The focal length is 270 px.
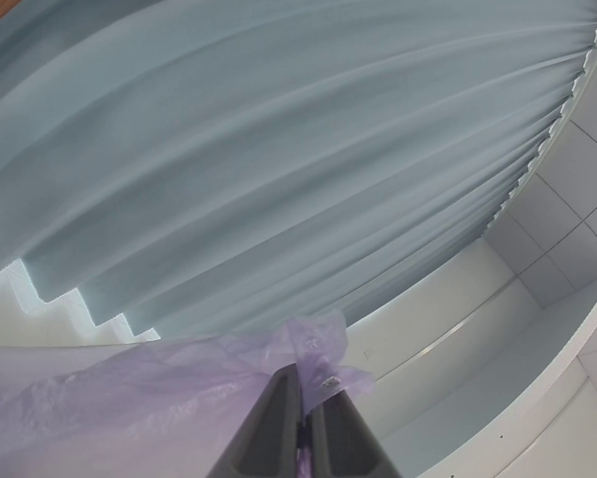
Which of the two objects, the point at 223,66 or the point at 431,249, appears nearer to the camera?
the point at 223,66

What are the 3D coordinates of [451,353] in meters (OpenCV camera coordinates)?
(1.455, 1.095, 2.272)

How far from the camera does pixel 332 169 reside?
30.64 inches

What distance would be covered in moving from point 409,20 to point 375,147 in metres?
0.392

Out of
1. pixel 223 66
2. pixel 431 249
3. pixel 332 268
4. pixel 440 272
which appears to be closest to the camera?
pixel 223 66

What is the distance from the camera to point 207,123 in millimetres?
422

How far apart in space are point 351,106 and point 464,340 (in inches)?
102.30

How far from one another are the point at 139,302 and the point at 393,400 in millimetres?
2392

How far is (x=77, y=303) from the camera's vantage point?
67.1cm

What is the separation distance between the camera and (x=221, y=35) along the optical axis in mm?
376

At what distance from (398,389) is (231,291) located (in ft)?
7.014

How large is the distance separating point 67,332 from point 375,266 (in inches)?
56.85

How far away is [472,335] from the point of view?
228.7cm

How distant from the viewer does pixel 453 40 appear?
502 mm

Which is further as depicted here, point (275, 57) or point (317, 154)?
point (317, 154)

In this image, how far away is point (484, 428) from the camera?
1130 millimetres

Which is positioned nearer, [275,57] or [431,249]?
[275,57]

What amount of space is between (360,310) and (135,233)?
6.633 feet

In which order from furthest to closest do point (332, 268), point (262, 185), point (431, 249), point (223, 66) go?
point (431, 249)
point (332, 268)
point (262, 185)
point (223, 66)

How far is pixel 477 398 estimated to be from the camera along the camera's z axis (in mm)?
1979

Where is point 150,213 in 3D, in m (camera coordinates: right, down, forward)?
(-0.322, -0.053, 0.544)

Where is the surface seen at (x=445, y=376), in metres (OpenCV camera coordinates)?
(1.366, 1.287, 2.191)

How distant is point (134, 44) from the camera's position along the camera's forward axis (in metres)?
0.297
